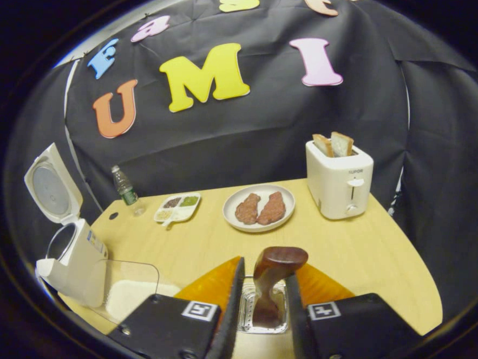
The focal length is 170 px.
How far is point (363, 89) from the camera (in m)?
0.540
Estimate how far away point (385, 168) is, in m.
0.720
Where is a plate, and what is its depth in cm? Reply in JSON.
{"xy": [263, 190], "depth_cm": 57.4}
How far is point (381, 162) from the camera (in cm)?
70.8
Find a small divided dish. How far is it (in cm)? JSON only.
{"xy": [176, 209], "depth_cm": 55.7}
